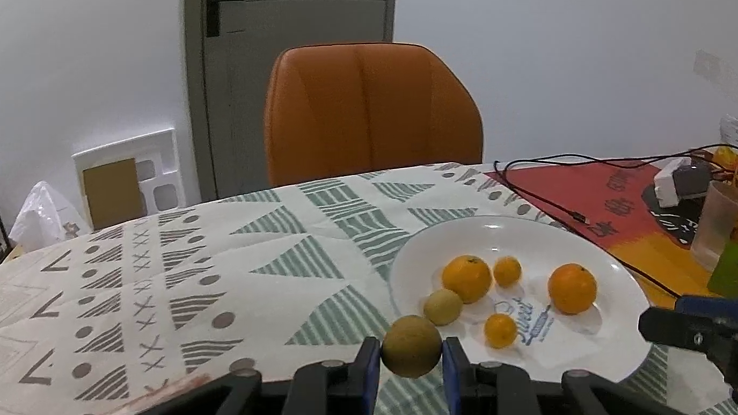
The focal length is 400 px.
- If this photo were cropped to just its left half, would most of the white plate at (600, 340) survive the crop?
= no
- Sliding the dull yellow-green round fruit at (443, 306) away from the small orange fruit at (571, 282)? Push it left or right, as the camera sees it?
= left
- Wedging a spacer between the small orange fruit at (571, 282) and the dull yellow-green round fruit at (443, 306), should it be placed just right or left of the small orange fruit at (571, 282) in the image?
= left
